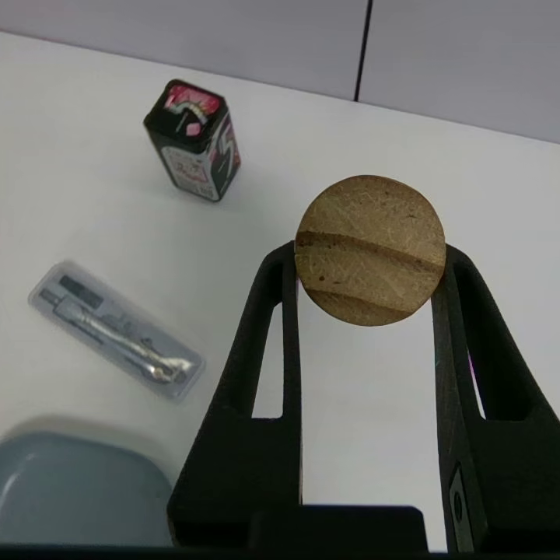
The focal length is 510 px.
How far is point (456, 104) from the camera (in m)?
0.40
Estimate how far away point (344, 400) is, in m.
0.34
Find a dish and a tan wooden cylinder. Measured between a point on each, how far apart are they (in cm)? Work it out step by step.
Dish: at (49, 497), depth: about 31.4 cm
Tan wooden cylinder: at (371, 249), depth: about 8.7 cm
Difference in the image plane: about 22.6 cm
Depth difference = 31.4 - 8.7 = 22.7 cm
Total distance = sqrt(difference in the image plane^2 + depth difference^2) = sqrt(22.6^2 + 22.7^2) = 32.0 cm
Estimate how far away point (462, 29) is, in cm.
32.9
